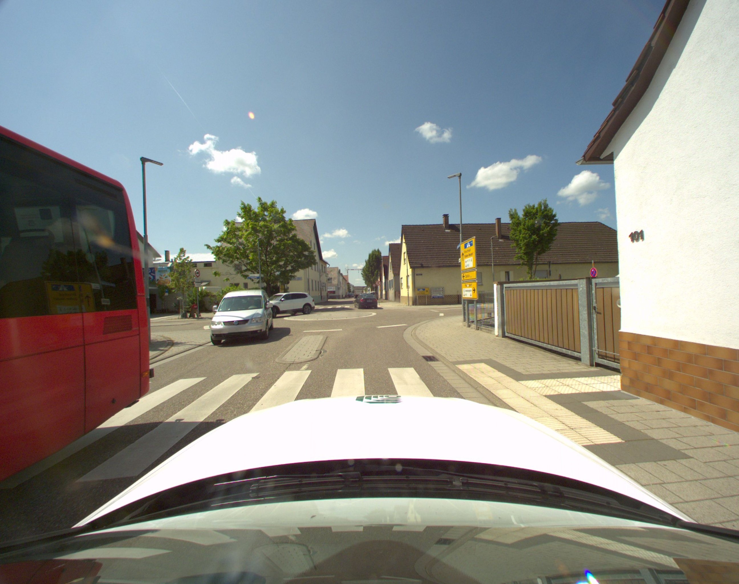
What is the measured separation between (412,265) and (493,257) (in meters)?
8.74

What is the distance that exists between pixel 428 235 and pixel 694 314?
93.1 feet

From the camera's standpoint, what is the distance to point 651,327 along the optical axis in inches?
137

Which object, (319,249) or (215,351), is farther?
(319,249)

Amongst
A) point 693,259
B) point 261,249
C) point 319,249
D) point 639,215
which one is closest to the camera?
point 693,259

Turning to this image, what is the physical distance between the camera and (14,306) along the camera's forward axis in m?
2.05

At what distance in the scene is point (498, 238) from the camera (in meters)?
30.7

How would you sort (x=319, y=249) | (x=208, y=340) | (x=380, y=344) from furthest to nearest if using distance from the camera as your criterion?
(x=319, y=249), (x=208, y=340), (x=380, y=344)

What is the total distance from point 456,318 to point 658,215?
10490mm

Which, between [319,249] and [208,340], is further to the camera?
[319,249]

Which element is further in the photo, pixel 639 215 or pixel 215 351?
pixel 215 351

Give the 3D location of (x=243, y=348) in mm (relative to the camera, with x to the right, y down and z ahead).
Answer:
(-3987, 1733, 8385)

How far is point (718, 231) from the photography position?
282cm

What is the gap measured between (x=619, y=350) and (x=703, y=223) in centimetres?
181

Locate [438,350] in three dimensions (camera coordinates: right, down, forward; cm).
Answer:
(162, 150, 702)

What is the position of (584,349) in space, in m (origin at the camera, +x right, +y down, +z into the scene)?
(3.98, 1.11, 5.25)

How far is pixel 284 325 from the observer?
13.7 meters

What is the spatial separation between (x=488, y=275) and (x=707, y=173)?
26.6 meters

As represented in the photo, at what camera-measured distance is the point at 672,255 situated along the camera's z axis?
323 cm

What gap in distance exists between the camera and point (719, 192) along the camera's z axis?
110 inches

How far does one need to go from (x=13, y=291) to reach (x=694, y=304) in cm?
629

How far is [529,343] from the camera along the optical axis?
287 inches

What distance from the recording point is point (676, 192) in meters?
3.17
